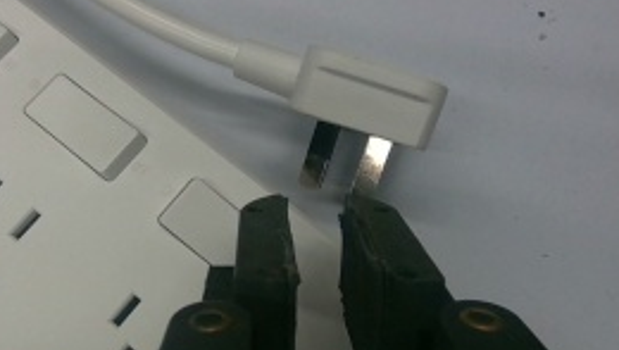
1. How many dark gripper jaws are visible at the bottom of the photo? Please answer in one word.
Two
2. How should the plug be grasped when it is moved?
It should be held firmly by its body rather than pulled by its cable.
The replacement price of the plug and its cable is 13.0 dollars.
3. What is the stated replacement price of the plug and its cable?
The stated replacement price is 13.0 dollars.
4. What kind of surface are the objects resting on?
They are resting on a plain, pale grey surface.
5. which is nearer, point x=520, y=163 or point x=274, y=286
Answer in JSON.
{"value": "point x=274, y=286"}
